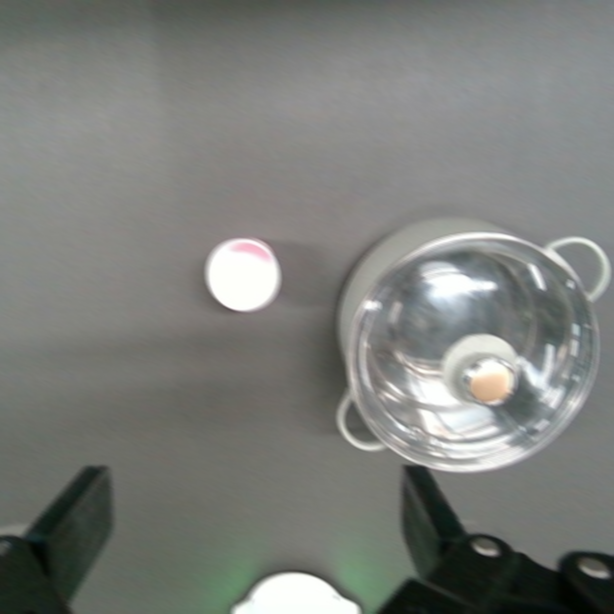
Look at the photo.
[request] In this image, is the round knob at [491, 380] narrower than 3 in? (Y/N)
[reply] Y
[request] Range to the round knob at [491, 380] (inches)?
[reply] 16.7 in
